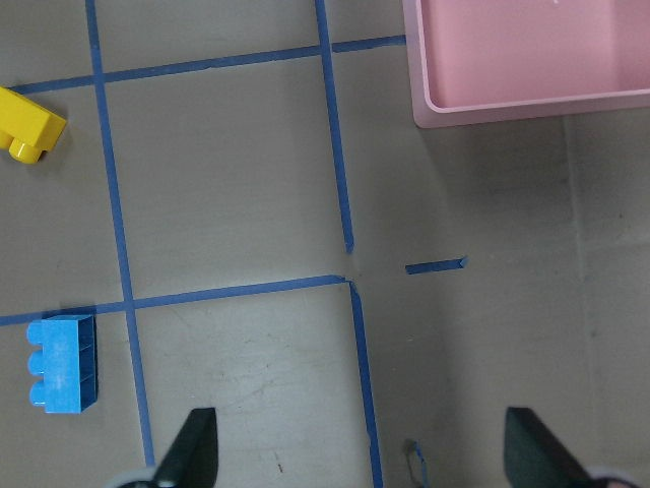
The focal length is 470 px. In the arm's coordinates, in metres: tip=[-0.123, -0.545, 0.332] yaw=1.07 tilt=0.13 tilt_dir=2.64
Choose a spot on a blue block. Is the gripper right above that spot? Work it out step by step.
Blue block: pixel (66, 360)
Going straight down, the gripper lands at: (342, 305)
Error right in the picture ≈ -0.279 m
Error up in the picture ≈ -0.046 m
Picture right, in the arm's axes = (cos(yaw), sin(yaw)) = (cos(1.07), sin(1.07)) = (0.480, 0.877)
Picture up, in the arm's axes = (-sin(yaw), cos(yaw)) = (-0.877, 0.480)
Move = error right × picture right + error up × picture up = -0.279 × (0.480, 0.877) + (-0.046) × (-0.877, 0.480) = (-0.094, -0.267) m
Goal = tip + move = (-0.123, -0.545) + (-0.094, -0.267) = (-0.217, -0.812) m
Distance to move = √((-0.094)² + (-0.267)²) = 0.283 m
Lined up (within 0.02 m)? 0.283 ≥ 0.02, so no
